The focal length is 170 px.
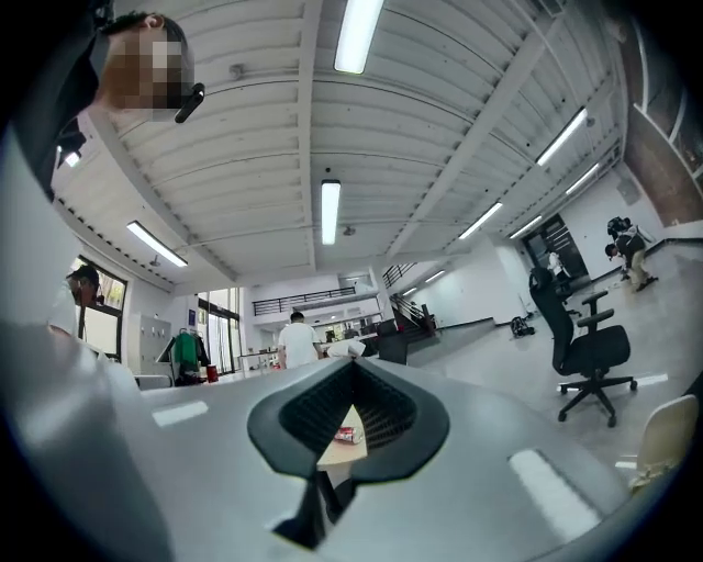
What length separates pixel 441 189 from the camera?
2.135m

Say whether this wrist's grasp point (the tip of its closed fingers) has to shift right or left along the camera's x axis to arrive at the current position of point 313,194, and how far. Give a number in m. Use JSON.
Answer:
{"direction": "left", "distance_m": 0.576}

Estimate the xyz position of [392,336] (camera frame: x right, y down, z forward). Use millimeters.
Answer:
(368, 623, 1676)

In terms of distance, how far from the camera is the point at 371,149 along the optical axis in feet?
5.204

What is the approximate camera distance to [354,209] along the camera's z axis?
248.1 cm

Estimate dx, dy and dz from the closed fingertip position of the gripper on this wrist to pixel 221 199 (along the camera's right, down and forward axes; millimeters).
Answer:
(-1684, -1025, 1489)

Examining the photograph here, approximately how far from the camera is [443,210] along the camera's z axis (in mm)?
2918

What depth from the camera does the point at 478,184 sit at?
2317mm

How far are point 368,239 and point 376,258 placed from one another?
0.817m

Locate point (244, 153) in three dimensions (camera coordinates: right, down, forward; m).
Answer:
(-1.127, -1.239, 1.221)

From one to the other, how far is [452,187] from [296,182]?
240.0cm

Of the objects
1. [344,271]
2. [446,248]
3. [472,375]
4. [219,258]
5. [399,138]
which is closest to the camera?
[399,138]

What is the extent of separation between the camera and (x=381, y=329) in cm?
182.7

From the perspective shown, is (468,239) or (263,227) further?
(468,239)

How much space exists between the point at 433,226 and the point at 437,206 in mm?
686

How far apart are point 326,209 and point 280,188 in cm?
65.1

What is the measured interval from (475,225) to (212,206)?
172.36 inches

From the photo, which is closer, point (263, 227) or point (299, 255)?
point (263, 227)

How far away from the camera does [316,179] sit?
1.805 metres

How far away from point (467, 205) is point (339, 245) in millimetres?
2772

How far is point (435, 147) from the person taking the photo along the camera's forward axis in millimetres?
1637

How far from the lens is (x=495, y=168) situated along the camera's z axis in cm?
196.1

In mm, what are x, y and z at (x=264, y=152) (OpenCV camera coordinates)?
(-937, -1259, 1291)

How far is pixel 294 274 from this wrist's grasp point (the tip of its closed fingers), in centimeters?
390.1

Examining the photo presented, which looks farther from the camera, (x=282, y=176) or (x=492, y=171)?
(x=492, y=171)

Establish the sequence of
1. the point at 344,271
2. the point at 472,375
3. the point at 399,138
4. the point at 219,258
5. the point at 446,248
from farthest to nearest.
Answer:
1. the point at 446,248
2. the point at 344,271
3. the point at 219,258
4. the point at 472,375
5. the point at 399,138

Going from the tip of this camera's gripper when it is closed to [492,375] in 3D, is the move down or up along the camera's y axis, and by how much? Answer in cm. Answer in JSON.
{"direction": "down", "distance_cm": 130.9}
